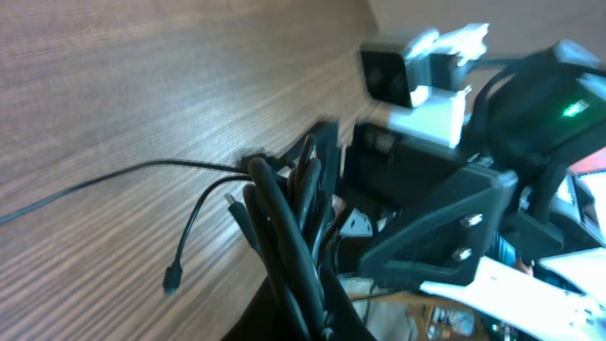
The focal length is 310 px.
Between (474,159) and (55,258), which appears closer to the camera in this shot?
(474,159)

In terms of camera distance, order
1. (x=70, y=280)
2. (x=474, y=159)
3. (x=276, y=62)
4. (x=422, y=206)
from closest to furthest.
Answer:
(x=422, y=206)
(x=474, y=159)
(x=70, y=280)
(x=276, y=62)

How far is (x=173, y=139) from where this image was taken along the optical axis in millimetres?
328

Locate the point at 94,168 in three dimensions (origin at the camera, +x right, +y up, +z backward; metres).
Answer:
(-0.185, 0.003, -0.269)

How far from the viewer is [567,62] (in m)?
0.188

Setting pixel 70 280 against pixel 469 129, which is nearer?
pixel 469 129

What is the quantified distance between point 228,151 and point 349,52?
400 mm

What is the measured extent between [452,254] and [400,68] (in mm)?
108

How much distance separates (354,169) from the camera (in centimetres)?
24.7

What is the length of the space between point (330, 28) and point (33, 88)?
1.636 ft

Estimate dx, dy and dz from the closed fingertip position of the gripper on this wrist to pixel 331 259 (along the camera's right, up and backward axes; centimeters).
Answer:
(4.2, -9.3, -34.8)

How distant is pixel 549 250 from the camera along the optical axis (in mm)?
249

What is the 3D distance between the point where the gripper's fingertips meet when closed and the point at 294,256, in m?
0.029

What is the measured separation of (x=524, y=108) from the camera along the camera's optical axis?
20.2 cm

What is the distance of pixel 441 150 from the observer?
0.608 ft

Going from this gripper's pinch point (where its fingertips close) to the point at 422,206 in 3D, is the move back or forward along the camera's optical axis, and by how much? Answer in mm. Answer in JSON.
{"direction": "forward", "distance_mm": 55}

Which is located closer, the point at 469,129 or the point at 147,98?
the point at 469,129

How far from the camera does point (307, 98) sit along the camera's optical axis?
0.513 m

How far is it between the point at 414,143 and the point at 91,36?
0.994 feet

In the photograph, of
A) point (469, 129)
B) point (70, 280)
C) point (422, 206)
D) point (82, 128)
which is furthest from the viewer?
point (82, 128)

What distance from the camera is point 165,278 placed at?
0.952ft

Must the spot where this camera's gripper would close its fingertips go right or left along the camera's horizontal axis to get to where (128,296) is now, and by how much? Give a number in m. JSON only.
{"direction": "left", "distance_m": 0.156}

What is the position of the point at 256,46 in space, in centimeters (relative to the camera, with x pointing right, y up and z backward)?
(-6.9, 18.0, -44.2)

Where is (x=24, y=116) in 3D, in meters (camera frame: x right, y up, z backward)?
(-0.220, 0.044, -0.239)

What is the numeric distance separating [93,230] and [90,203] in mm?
24

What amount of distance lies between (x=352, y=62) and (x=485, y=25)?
0.924 feet

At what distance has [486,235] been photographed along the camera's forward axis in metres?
0.156
